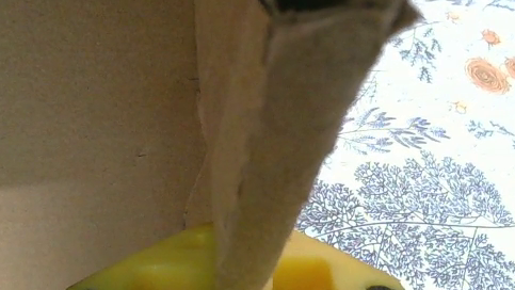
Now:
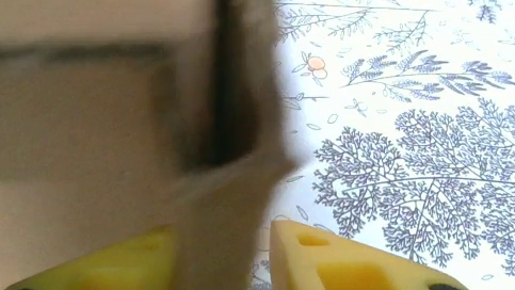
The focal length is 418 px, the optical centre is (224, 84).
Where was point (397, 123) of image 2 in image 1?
[356, 174]
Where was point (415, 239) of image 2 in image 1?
hidden
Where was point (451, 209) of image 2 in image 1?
[402, 250]
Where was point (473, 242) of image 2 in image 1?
[420, 278]
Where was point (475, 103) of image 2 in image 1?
[418, 155]
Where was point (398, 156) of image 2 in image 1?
[358, 204]
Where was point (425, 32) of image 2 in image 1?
[377, 91]
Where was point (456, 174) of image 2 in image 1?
[405, 219]
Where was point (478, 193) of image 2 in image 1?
[422, 235]
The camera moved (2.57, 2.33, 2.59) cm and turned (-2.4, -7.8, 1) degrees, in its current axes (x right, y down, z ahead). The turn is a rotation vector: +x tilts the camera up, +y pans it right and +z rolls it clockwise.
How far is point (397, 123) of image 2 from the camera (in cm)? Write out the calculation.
Same point in image 1: (356, 174)
Lens distortion: small
Without the rotation = (356, 174) rotated by (2.4, 7.8, -1) degrees = (422, 157)
Shift in y = 157 - 123 = 34 px
Pixels from centre = 157 - 84 = 73 px
Depth = (focal length * move down - pixels from centre * move ahead) / shift = (418 * 2.33 - 73 * 2.59) / 34 = (973.94 - 189.07) / 34 = 784.87 / 34 = 23.1 cm
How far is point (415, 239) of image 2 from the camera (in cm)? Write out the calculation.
Same point in image 1: hidden, so can't triangulate
Estimated depth: about 19.3 cm
